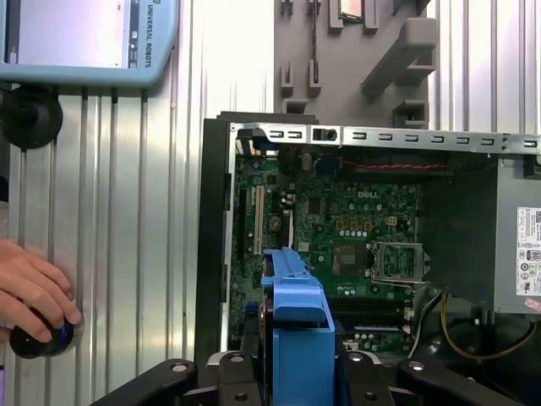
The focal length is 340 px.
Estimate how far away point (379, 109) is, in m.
0.45
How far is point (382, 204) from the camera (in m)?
0.43
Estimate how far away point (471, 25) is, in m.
0.46
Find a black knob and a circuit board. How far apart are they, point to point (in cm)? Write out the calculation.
Black knob: at (30, 110), depth ≈ 42.8 cm
Circuit board: at (336, 216), depth ≈ 43.1 cm
Gap across the image ≈ 41.7 cm
Depth gap = 43.1 − 42.8 = 0.3 cm
Total distance = √(gap across the image² + depth gap²) = √(41.7² + 0.3²) = 41.7 cm
